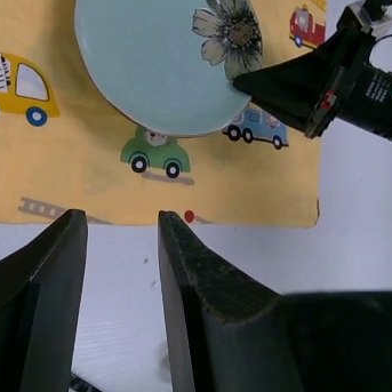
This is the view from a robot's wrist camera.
Input: teleop check: sideways distance from claw to the round pale-green glazed plate at [139, 26]?
Output: 0.4 in right.
Input: Distance from the jaw tips to the round pale-green glazed plate at [139, 26] along the approach axis?
A. 23.7 in
B. 5.6 in
C. 11.5 in
D. 48.7 in
Output: C
